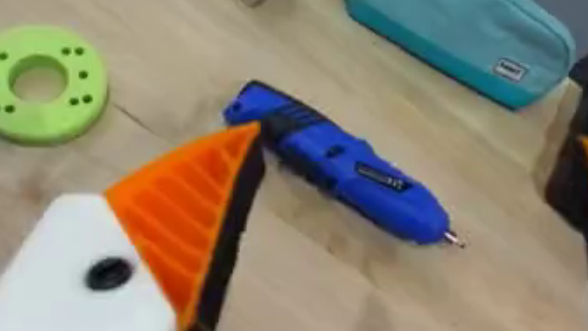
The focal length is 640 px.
**Question:** Say whether the point at (154, 91) is located less than 300 millimeters from the camera that shot this. Return JSON.
**Answer:** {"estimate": false}

**Question:** Say whether the point at (251, 9) is located less than 310 millimeters from the camera that shot this. Return JSON.
**Answer:** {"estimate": false}

**Question:** Say whether the point at (392, 67) is located less than 1000 millimeters from the camera that shot this. Return JSON.
**Answer:** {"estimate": true}

**Question:** Say whether the point at (440, 41) is located less than 700 millimeters from the camera that shot this. Return JSON.
**Answer:** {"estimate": true}

